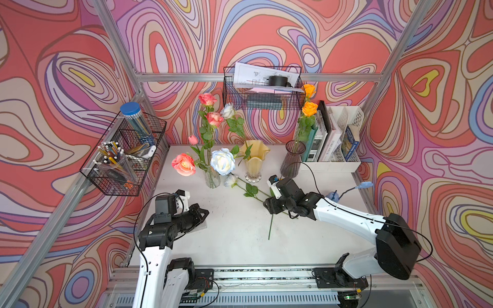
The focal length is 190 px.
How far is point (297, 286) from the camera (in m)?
0.74
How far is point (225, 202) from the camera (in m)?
0.97
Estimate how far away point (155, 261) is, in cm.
45.4
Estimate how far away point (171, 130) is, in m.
1.18
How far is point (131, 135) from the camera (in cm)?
77.2
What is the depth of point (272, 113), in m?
1.10
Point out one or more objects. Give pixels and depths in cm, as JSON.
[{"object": "small pink rosebud", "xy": [193, 140], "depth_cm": 82.1}, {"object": "orange rose tall stem", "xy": [309, 93], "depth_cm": 86.9}, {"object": "purple ribbed glass vase", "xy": [294, 149], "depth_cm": 97.6}, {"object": "blue treehouse book", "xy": [350, 143], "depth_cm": 102.4}, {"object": "yellow ruffled vase", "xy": [253, 165], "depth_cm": 94.6}, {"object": "blue lid pencil jar", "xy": [132, 112], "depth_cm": 70.3}]
